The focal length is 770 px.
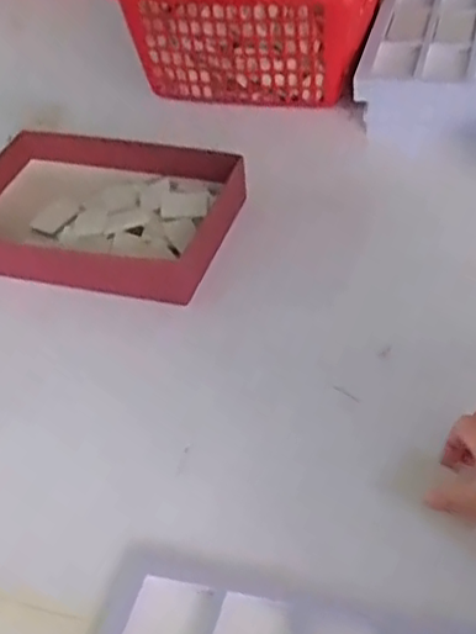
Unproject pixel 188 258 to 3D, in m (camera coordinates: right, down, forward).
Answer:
(-0.054, -0.061, 0.849)

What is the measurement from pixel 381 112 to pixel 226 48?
0.22 metres

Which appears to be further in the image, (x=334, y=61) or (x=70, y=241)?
(x=334, y=61)

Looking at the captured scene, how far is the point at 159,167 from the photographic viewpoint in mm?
973

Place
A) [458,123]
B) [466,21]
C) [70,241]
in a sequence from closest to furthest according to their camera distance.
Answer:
[70,241], [458,123], [466,21]

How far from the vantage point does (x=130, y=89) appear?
3.613 feet

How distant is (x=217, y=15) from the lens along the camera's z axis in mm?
1021

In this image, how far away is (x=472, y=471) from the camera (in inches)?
22.73

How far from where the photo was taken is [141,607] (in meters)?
0.55

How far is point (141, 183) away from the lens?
3.179 ft

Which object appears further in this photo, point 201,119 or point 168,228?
point 201,119

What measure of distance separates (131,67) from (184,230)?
1.091ft

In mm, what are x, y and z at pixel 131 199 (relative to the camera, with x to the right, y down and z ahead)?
(-126, -136, 941)

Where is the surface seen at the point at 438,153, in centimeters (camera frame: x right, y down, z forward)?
(25.0, -19.9, 98.7)

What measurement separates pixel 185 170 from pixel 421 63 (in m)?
0.35

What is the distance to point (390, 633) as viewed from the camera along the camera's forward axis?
0.52 meters

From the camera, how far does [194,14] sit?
103.2cm

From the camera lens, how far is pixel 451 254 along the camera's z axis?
91.5cm

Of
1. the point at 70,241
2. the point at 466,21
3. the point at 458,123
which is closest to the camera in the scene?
the point at 70,241

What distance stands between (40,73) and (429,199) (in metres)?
0.54

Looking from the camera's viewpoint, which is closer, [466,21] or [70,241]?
[70,241]

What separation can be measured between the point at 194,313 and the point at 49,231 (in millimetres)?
236

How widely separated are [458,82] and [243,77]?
10.97 inches
